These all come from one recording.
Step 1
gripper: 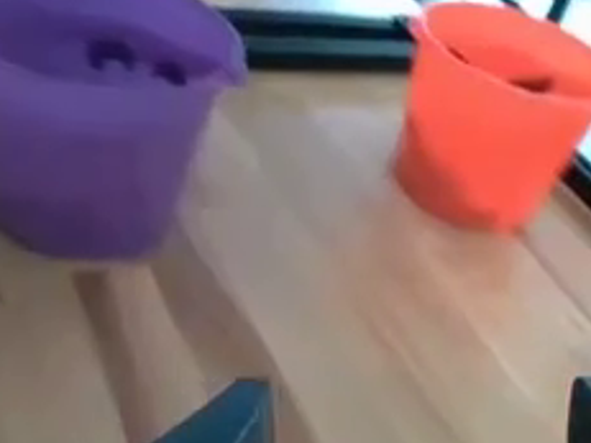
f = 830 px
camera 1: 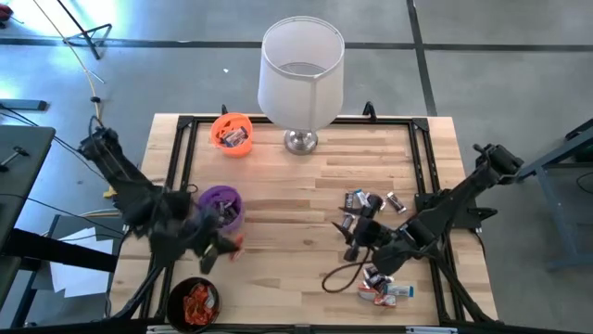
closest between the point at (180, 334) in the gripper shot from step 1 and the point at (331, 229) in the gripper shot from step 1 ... the point at (180, 334) in the gripper shot from step 1
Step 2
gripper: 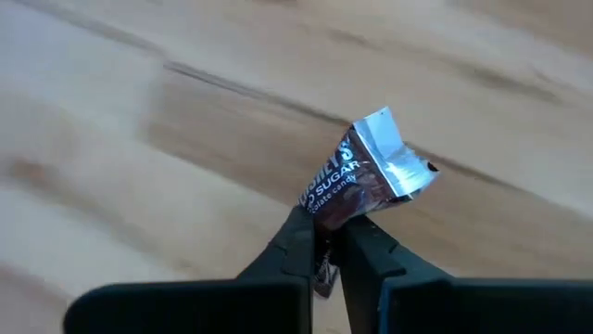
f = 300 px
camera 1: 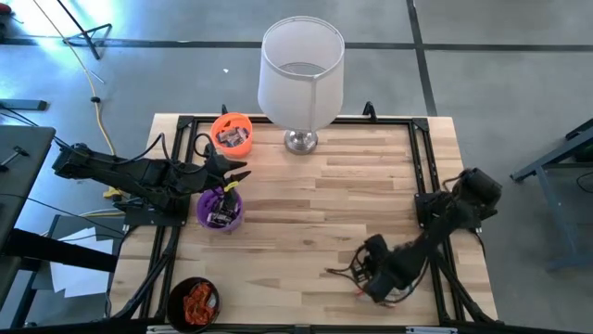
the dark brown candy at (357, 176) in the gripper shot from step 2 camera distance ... 9.0 cm
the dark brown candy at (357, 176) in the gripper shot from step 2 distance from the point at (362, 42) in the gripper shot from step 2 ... 6.4 cm
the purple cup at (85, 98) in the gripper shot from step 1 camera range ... 39.6 cm
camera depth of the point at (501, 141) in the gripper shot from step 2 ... 12.1 cm
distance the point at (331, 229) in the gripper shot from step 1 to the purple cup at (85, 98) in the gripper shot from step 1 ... 20.3 cm
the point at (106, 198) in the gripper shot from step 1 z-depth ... 44.2 cm
